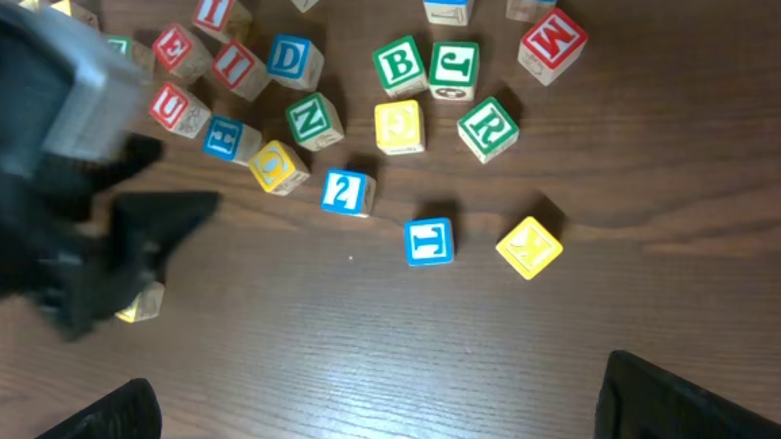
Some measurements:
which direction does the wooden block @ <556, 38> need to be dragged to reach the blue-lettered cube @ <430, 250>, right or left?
Left
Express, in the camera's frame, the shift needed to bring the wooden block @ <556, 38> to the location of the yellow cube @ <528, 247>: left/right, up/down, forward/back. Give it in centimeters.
Left 1.6 cm; down 13.3 cm; forward 0.4 cm
